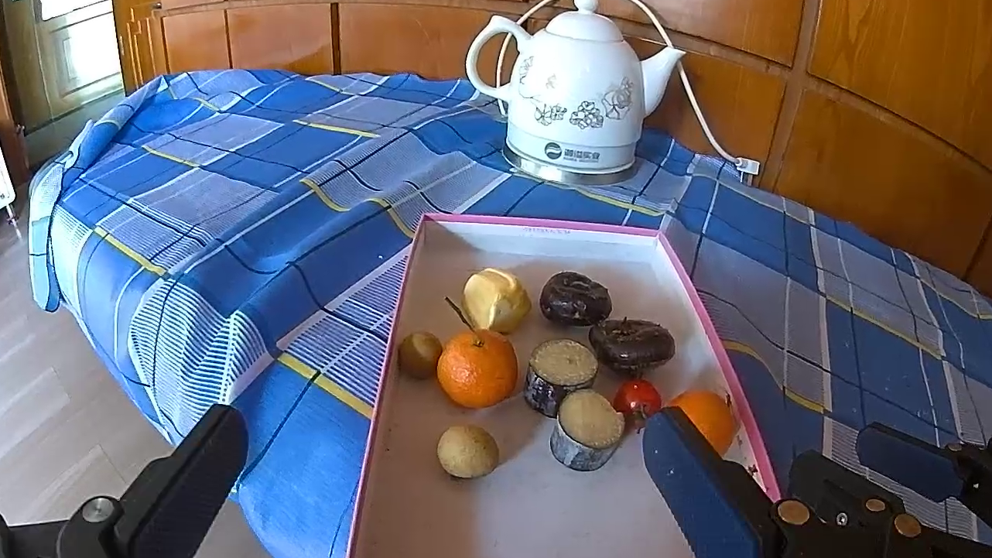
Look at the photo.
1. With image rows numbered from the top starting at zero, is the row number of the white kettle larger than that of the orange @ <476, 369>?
No.
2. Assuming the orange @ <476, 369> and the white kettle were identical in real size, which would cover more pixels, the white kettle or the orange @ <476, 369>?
The orange.
